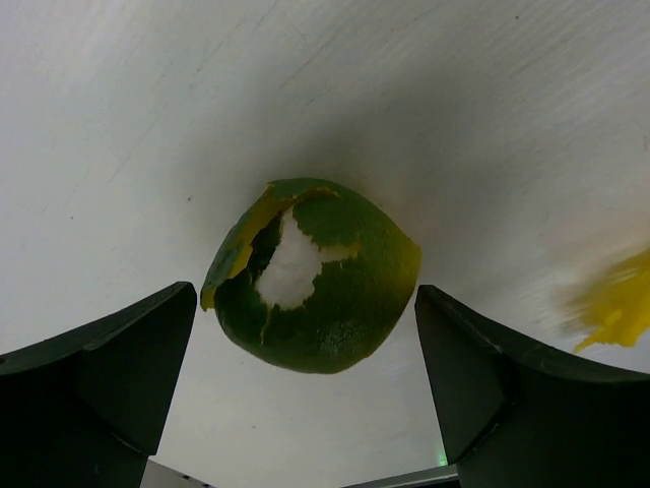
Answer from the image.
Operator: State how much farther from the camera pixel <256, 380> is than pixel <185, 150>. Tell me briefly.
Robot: I'd say 111 mm.
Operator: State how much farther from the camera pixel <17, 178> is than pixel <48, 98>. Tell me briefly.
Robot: I'd say 27 mm.
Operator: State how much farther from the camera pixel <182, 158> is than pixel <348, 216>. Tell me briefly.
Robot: I'd say 27 mm.
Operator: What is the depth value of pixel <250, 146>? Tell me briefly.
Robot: Roughly 147 mm from the viewpoint.
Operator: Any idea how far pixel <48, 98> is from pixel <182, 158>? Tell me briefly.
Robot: Close to 50 mm.
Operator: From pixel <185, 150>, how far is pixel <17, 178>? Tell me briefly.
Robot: Just about 80 mm.
